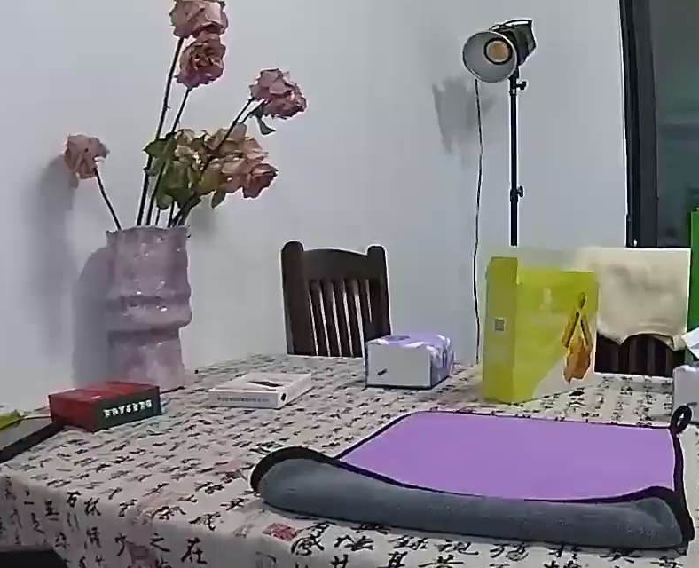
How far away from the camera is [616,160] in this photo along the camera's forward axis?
7.261ft

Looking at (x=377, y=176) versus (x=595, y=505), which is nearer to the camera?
(x=595, y=505)

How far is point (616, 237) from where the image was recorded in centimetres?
220.9

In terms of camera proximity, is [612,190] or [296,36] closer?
[296,36]

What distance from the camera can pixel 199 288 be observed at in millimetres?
1198

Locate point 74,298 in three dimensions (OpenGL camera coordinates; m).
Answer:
(-0.414, -0.006, -0.935)

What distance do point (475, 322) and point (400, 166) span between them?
2.413 feet

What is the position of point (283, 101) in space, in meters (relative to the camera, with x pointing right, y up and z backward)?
(-0.116, 0.311, -1.090)

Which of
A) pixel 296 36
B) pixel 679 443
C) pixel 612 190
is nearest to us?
pixel 679 443

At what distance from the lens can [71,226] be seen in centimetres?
93.0

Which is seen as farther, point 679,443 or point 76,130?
point 76,130

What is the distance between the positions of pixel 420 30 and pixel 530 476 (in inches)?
73.97

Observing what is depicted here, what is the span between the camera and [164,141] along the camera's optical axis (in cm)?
84.8

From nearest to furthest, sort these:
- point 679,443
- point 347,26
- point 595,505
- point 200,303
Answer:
point 595,505, point 679,443, point 200,303, point 347,26

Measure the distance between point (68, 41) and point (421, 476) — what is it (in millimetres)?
834

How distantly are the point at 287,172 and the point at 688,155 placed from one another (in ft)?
5.277

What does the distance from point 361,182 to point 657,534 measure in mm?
1477

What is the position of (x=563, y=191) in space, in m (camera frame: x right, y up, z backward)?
(0.750, 0.352, -2.272)

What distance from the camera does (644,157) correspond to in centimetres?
225.2

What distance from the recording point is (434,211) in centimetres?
215.9

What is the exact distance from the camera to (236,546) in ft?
1.309

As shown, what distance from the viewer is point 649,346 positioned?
163.4 cm

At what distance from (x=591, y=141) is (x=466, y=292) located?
0.723 m
